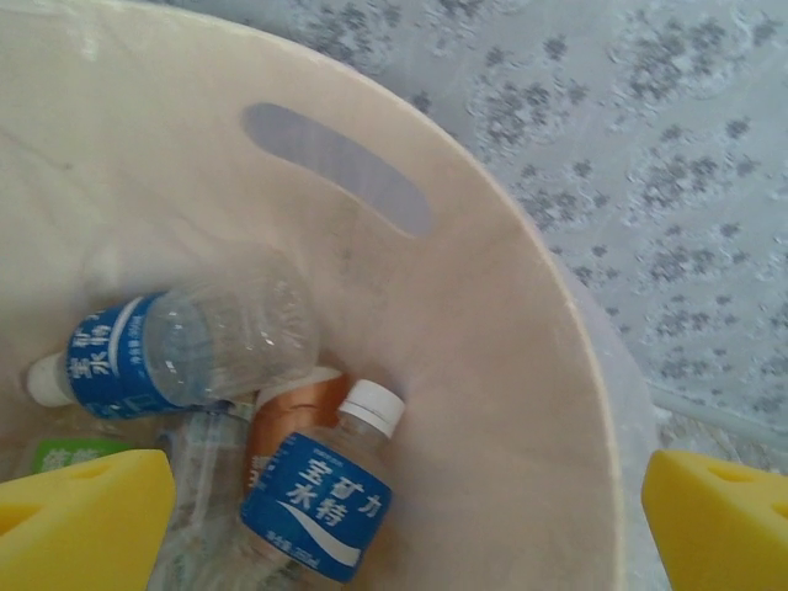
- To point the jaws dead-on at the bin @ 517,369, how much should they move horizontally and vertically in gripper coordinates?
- Right 38 mm; down 23 mm
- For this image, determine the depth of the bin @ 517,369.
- 166 mm
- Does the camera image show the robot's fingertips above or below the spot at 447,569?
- Above
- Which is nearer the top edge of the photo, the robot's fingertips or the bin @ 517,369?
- The bin @ 517,369
